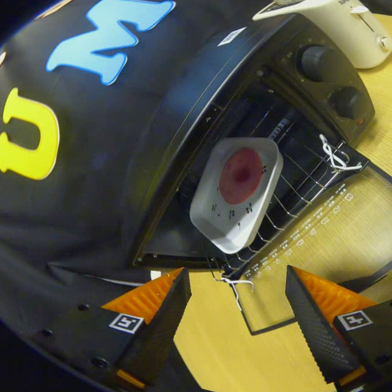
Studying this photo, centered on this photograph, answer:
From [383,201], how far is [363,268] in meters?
0.08

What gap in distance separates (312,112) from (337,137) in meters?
0.05

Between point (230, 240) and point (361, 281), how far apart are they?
16.3cm

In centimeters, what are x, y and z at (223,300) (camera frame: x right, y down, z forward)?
(3.5, 19.6, 28.0)

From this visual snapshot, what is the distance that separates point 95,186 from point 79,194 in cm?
7.4

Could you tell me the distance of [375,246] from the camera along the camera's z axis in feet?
0.41

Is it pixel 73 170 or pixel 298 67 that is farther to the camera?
pixel 73 170

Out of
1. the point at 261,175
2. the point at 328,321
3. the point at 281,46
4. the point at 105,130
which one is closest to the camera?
the point at 328,321

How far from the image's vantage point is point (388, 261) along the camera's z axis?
0.351 ft

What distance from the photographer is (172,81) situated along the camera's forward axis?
45.4 cm

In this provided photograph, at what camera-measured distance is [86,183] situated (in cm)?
56.9

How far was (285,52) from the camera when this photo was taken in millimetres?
87

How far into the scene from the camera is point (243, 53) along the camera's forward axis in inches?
3.66

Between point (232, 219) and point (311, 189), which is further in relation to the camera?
point (232, 219)

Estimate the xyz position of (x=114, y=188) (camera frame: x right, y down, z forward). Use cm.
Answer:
(-26.4, -2.3, 60.1)

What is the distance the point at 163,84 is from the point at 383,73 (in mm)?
512

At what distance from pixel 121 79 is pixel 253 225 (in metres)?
0.53

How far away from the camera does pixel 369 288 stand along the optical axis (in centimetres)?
11.2

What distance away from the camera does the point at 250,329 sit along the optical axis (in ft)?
0.69

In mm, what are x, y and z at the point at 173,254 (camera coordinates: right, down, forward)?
(-33, 90, 257)

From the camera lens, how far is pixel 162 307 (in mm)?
91

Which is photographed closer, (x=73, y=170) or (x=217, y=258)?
(x=217, y=258)

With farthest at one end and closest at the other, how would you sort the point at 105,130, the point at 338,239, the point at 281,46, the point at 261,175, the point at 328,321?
the point at 105,130 → the point at 261,175 → the point at 338,239 → the point at 281,46 → the point at 328,321
